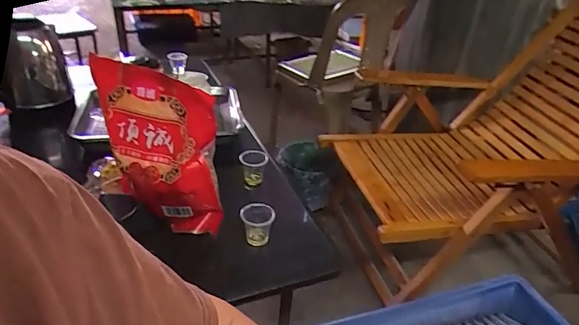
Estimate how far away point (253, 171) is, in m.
0.81
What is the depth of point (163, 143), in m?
0.61
